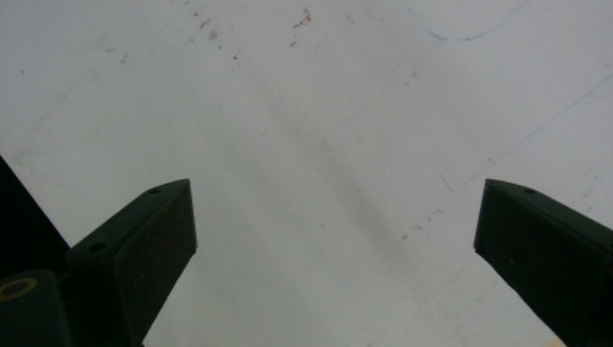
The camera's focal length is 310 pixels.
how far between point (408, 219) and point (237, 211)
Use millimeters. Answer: That's roughly 121 millimeters.
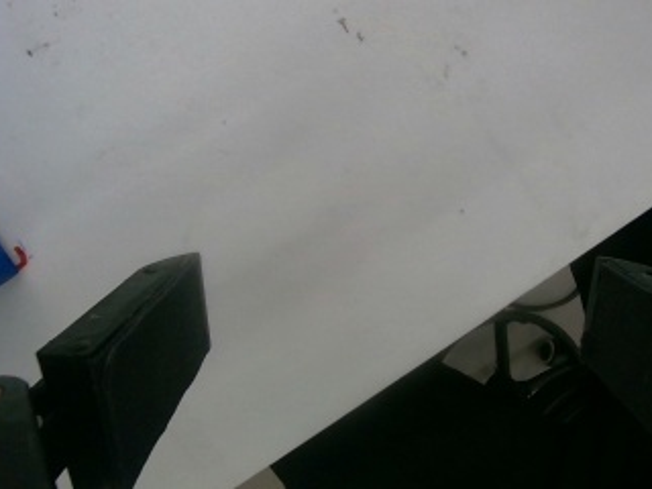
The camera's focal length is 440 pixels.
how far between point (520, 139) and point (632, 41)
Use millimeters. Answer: That's roughly 81 millimeters.
